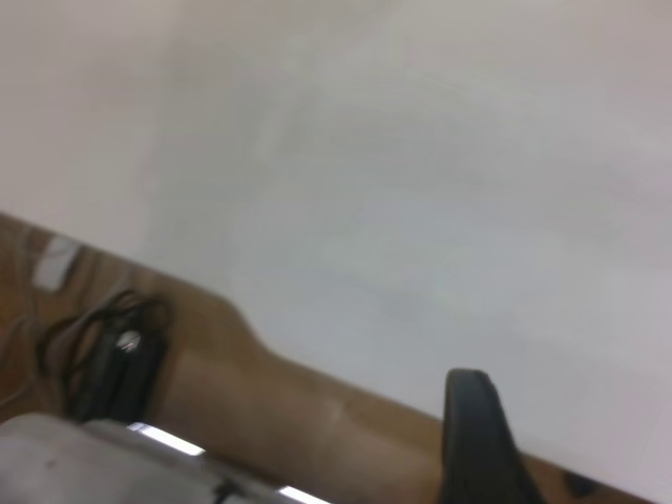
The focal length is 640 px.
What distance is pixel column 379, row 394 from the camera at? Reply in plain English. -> Around 42.3 cm.
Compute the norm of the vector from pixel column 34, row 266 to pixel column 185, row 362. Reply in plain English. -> Straight line: 41.5 cm.
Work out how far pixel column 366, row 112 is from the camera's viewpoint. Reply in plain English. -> The depth is 47.7 cm.
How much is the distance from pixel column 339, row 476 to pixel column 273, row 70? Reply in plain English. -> Just about 94.9 cm.
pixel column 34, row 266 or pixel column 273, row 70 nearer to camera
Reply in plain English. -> Pixel column 273, row 70 is nearer the lens.
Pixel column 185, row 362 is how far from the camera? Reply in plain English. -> Roughly 133.7 cm from the viewpoint.
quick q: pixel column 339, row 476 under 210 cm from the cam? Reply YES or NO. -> YES
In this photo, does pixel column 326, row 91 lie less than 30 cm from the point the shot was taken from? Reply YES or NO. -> NO
